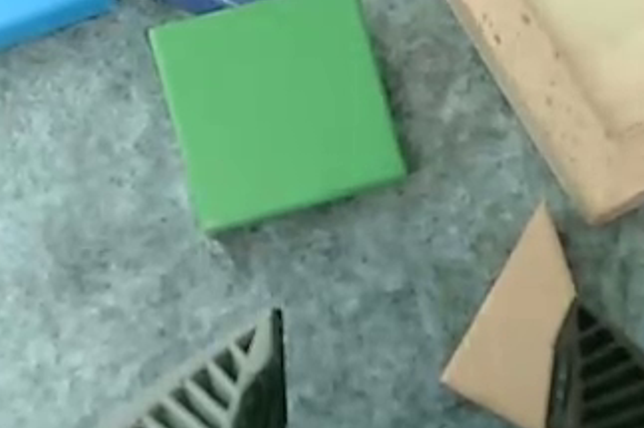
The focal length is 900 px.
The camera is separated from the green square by 13.1 cm.
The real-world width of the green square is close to 3.0 cm.
